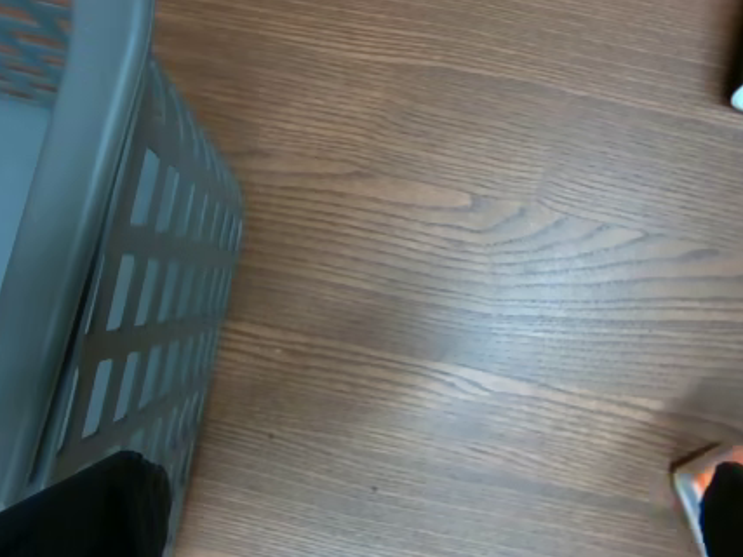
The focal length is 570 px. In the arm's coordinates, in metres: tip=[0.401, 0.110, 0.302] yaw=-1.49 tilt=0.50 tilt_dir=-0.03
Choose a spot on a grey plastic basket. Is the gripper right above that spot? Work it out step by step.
Grey plastic basket: at (56, 197)
Spot straight below the gripper: (400, 353)
Error right in the image ~ -0.075 m
Error up in the image ~ 0.052 m
Image right, in the arm's axes = (cos(yaw), sin(yaw)) = (cos(-1.49), sin(-1.49)) = (0.081, -0.997)
Image up, in the arm's axes = (-sin(yaw), cos(yaw)) = (0.997, 0.081)
Move = error right * image right + error up * image up = -0.075 * (0.081, -0.997) + 0.052 * (0.997, 0.081) = (0.046, 0.079) m
Target = tip + move = (0.401, 0.110) + (0.046, 0.079) = (0.447, 0.189) m
Length of the move = sqrt(0.046**2 + 0.079**2) = 0.091 m
Lined up (within 0.02 m)? 0.091 >= 0.02, so no
